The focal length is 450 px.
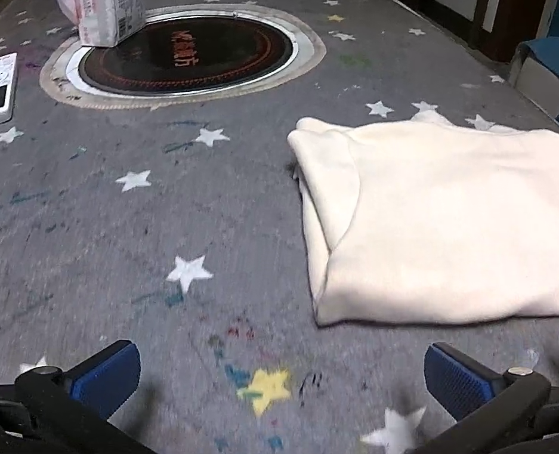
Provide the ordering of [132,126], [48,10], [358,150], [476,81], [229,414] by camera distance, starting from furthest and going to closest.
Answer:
[48,10]
[476,81]
[132,126]
[358,150]
[229,414]

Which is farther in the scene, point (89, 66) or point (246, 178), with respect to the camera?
point (89, 66)

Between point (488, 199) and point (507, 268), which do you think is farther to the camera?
point (488, 199)

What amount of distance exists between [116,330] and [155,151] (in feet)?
0.483

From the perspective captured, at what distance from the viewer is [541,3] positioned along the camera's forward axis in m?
2.022

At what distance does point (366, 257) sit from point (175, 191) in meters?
0.130

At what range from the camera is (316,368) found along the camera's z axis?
190 mm

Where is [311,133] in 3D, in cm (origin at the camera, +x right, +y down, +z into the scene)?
(2.0, -5.9, 27.8)

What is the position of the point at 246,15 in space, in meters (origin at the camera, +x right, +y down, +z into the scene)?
(-0.045, -0.282, 0.543)

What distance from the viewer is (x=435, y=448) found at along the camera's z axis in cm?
6.6

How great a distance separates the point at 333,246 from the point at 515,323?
10.6 centimetres

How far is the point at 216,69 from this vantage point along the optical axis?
16.41 inches

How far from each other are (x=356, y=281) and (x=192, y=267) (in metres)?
0.087

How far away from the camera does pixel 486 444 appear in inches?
2.57

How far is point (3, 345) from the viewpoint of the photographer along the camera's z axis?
186mm

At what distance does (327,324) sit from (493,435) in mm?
140

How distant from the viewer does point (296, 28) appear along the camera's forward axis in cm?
50.5

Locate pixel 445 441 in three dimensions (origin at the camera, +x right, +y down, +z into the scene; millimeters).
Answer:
(29, 38, 68)

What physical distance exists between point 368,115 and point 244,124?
10.2cm

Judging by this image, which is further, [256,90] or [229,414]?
[256,90]

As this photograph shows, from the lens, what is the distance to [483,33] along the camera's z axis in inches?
88.68

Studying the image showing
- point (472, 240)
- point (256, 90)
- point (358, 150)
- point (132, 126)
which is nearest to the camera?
point (472, 240)

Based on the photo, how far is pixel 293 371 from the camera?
0.619ft
